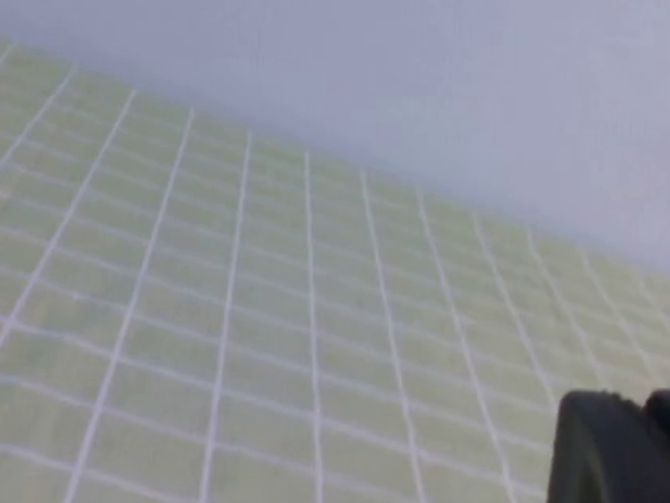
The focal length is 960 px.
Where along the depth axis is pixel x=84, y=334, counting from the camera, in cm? about 42.0 cm
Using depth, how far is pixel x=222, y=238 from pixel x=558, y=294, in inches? about 10.3 in
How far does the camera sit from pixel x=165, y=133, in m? about 0.675 m
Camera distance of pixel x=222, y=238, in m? about 0.561 m
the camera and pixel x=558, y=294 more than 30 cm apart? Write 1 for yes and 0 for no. 1
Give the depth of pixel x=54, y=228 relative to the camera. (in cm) about 49.3 cm
